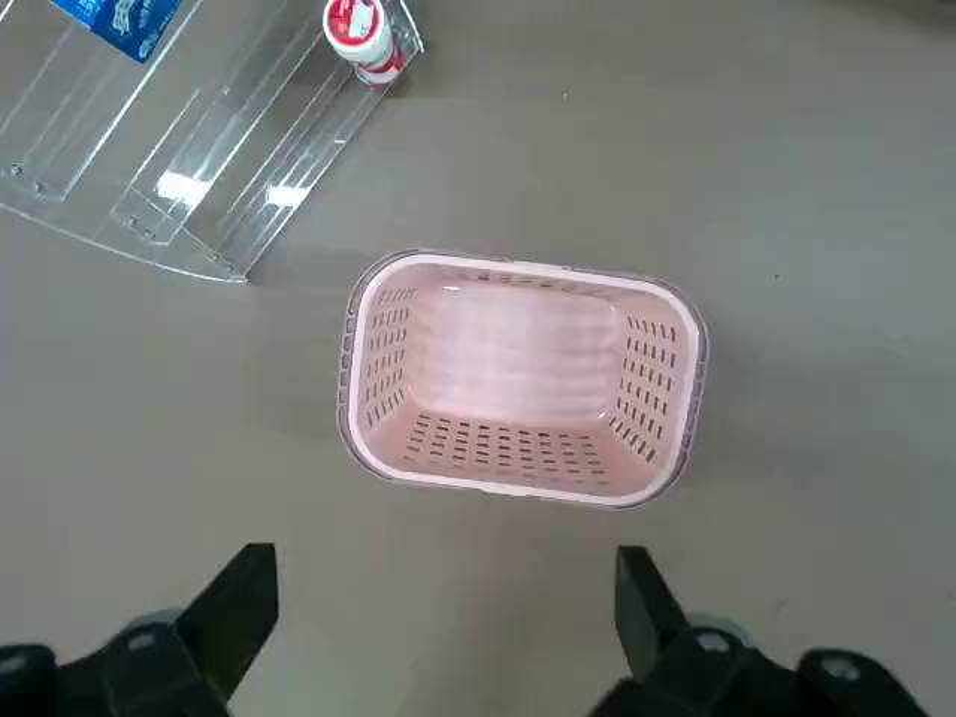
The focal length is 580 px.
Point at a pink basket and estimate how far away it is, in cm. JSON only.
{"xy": [499, 377], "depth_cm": 65.3}
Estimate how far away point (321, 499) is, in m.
0.684
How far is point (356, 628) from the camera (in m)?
0.709
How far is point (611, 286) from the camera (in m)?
0.474
